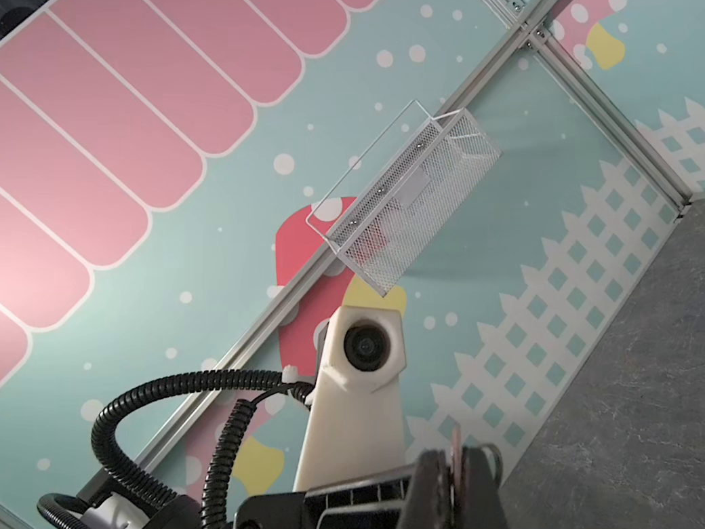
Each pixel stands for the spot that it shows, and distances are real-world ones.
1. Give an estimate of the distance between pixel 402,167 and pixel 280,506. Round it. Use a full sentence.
Pixel 280,506 lies at a distance from pixel 402,167 of about 60 cm.
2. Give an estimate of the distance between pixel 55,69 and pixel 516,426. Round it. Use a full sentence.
Pixel 516,426 lies at a distance from pixel 55,69 of about 87 cm.
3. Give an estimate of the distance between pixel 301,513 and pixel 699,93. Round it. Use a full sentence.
Pixel 699,93 lies at a distance from pixel 301,513 of about 73 cm.
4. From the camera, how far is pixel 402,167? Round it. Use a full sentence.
As far as I can tell, pixel 402,167 is 72 cm from the camera.
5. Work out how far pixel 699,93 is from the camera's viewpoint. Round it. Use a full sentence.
The distance between the lens and pixel 699,93 is 56 cm.
